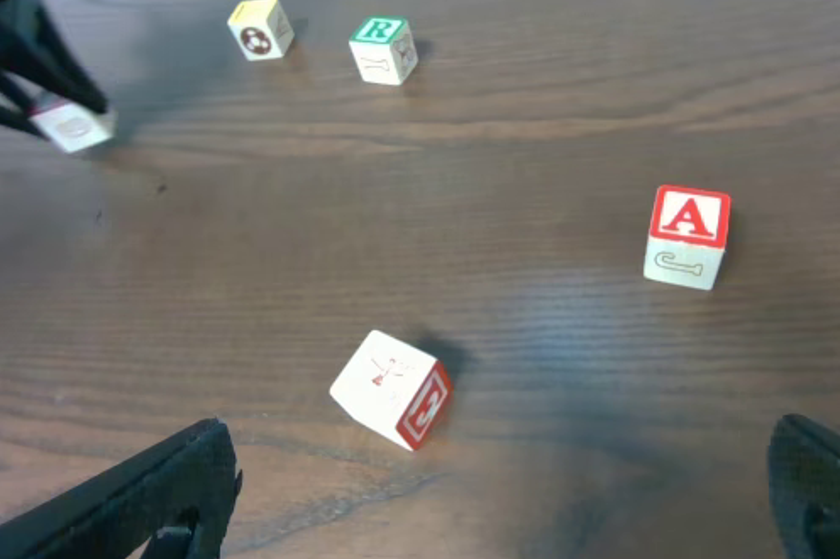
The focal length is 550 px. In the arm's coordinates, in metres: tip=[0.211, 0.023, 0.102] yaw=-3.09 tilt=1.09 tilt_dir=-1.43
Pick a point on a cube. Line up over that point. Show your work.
Cube: at (691, 212)
Where the gripper would land: below the picture
Error right in the picture ≈ 0.068 m
Error up in the picture ≈ 0.124 m
Picture right, in the arm's axes = (cos(yaw), sin(yaw)) = (cos(-3.09), sin(-3.09)) = (-0.999, -0.052)
Picture up, in the arm's axes = (-sin(yaw), cos(yaw)) = (0.052, -0.999)
Move = error right × picture right + error up × picture up = 0.068 × (-0.999, -0.052) + 0.124 × (0.052, -0.999) = (-0.061, -0.127) m
Goal = tip + move = (0.211, 0.023) + (-0.061, -0.127) = (0.150, -0.104) m
Distance to move = √((-0.061)² + (-0.127)²) = 0.141 m
Lined up before the move (within 0.02 m)? 0.141 ≥ 0.02, so no
